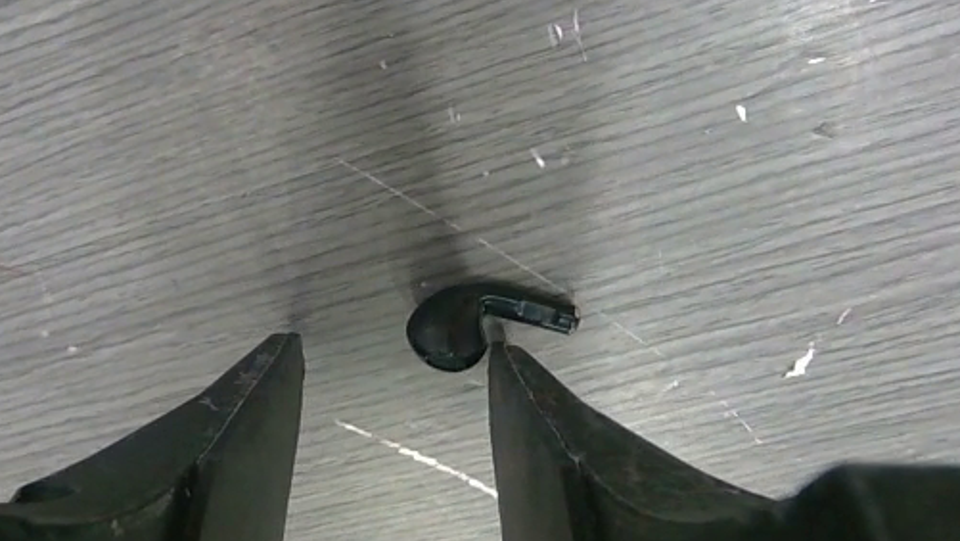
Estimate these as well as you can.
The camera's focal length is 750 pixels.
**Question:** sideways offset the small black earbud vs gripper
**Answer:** right: 11 mm

